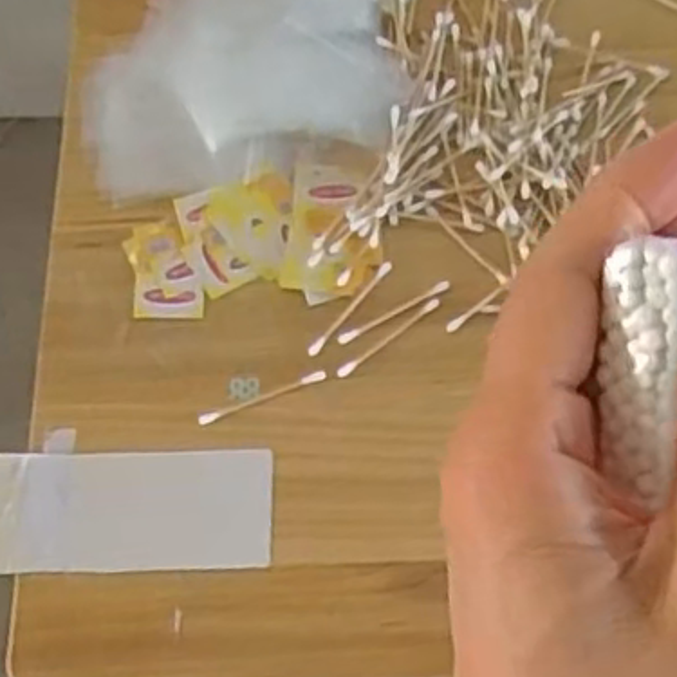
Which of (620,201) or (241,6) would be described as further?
(241,6)

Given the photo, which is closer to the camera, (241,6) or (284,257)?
(284,257)

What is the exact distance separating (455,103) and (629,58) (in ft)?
0.39

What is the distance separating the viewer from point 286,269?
609mm

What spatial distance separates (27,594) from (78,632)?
0.108 ft

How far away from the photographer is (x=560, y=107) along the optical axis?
0.65m

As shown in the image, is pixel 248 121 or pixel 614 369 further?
pixel 248 121

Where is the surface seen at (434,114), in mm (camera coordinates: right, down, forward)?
(58, -137, 646)

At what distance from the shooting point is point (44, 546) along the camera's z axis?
0.54 metres

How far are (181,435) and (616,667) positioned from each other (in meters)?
0.41

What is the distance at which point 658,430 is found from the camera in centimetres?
19.9

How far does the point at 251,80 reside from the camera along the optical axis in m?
0.65

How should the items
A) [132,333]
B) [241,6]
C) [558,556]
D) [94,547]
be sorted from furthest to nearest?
[241,6] > [132,333] > [94,547] > [558,556]

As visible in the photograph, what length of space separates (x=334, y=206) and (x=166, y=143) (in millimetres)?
112

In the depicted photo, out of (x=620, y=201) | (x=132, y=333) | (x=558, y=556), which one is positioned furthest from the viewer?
(x=132, y=333)

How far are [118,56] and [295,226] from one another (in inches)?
6.74

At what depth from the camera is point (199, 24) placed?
67.5 centimetres

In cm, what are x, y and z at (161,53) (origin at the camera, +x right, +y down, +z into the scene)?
(-11.2, -18.0, 67.0)

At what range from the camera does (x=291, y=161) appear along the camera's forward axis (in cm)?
63.2

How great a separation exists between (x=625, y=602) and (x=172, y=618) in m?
0.38

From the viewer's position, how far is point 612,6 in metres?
0.69

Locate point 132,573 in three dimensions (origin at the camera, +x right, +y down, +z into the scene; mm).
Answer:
(-105, 120, 534)

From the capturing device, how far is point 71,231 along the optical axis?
0.63 meters
